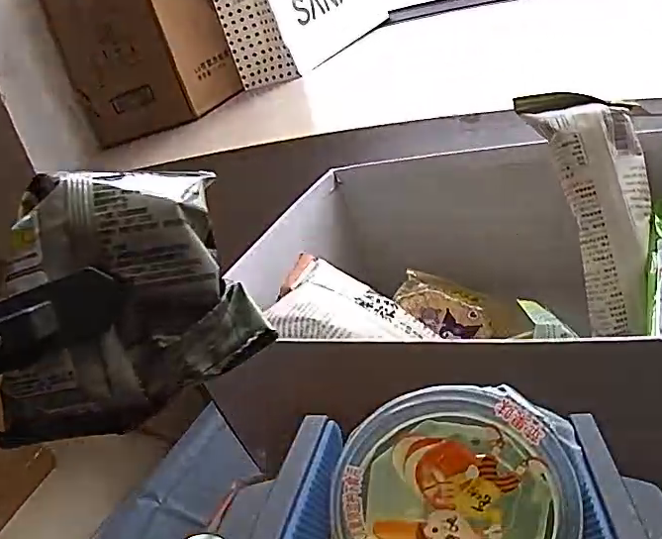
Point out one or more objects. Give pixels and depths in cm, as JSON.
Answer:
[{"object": "flat-lidded jelly cup", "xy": [453, 505], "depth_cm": 9.8}]

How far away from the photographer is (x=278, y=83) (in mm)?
852

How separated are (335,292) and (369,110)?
10.28 inches

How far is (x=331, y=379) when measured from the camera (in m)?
0.292

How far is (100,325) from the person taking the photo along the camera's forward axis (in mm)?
172

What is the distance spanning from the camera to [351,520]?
0.104 metres

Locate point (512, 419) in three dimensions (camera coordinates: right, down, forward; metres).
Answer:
(0.030, 0.026, 0.098)

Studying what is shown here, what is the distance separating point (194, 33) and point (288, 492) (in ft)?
2.787

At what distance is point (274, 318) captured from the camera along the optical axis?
1.148 ft

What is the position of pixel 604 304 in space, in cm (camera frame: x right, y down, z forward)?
(15.5, 2.0, 32.2)

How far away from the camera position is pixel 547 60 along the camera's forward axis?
1.699 ft

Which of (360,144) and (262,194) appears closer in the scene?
(360,144)

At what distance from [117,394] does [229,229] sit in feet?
1.733

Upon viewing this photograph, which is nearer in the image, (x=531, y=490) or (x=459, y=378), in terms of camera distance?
(x=531, y=490)

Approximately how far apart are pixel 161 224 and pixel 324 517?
4.16 inches

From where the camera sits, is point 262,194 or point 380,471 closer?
point 380,471

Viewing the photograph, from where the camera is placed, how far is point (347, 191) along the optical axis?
0.481 metres

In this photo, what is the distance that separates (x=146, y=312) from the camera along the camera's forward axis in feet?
0.585
